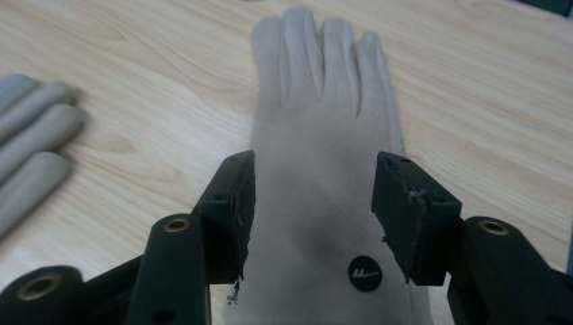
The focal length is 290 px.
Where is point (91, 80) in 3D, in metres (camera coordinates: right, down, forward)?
(-0.126, -0.053, 0.189)

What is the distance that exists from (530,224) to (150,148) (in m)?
0.210

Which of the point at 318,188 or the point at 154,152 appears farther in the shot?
the point at 154,152

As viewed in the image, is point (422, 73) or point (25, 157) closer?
point (25, 157)

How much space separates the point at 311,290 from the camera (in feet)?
0.408

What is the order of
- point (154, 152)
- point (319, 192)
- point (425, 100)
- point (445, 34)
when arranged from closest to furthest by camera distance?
point (319, 192) < point (154, 152) < point (425, 100) < point (445, 34)

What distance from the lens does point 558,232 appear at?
0.495 ft

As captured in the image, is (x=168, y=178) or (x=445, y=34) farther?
(x=445, y=34)

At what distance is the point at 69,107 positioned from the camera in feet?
0.544

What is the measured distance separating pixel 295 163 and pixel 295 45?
9.0 cm

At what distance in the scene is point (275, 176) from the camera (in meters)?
0.148

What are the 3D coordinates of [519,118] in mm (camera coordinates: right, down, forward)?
(146, -27, 182)

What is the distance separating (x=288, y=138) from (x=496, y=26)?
7.49 inches

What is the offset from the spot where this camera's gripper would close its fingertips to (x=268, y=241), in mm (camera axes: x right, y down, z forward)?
(-17, 29, 20)

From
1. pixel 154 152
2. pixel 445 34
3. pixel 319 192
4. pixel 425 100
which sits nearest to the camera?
pixel 319 192

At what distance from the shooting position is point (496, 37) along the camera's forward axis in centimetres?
21.5

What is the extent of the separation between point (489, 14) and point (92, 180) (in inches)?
11.76

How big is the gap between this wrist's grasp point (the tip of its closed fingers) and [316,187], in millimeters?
34

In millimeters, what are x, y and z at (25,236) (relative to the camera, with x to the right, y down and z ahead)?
(-130, 37, 145)

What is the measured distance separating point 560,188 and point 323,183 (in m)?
0.134

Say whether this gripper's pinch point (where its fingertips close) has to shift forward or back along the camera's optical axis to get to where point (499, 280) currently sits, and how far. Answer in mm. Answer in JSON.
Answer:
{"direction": "back", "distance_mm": 62}

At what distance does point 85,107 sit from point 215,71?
0.271 ft

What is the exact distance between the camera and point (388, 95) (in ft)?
0.586

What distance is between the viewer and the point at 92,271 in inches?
5.44

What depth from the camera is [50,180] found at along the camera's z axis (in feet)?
0.494

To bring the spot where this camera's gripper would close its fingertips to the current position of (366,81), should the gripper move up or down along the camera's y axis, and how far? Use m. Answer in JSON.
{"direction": "up", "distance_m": 0.055}

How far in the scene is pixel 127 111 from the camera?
0.179 metres
